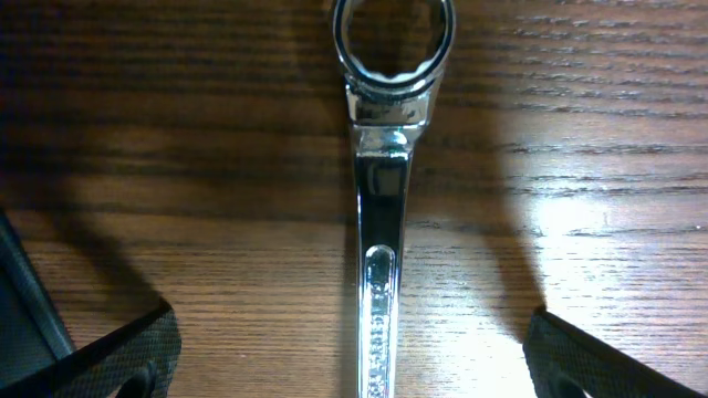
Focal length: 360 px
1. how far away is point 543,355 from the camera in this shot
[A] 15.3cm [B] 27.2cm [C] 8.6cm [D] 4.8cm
[C]
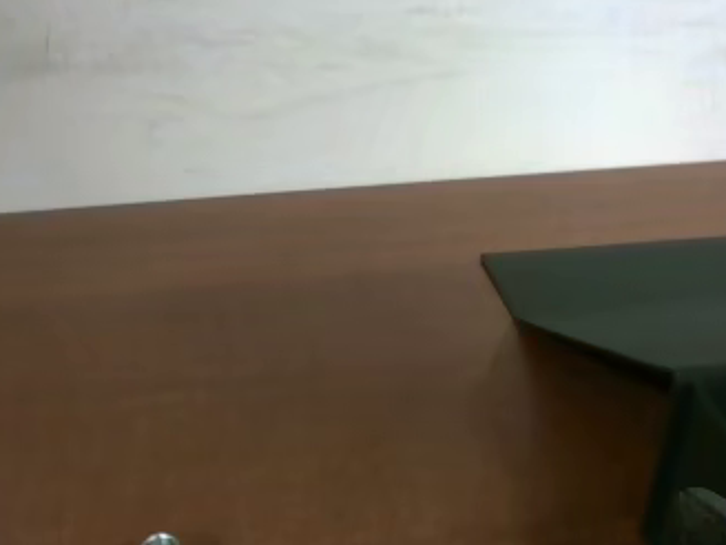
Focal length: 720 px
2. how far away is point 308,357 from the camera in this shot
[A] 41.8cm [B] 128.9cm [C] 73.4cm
[A]
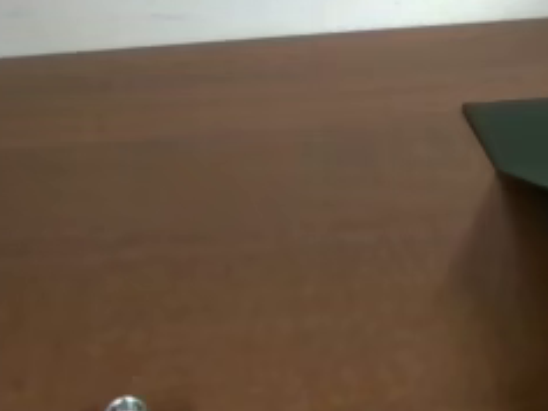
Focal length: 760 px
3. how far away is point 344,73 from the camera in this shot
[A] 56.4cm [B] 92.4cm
[A]
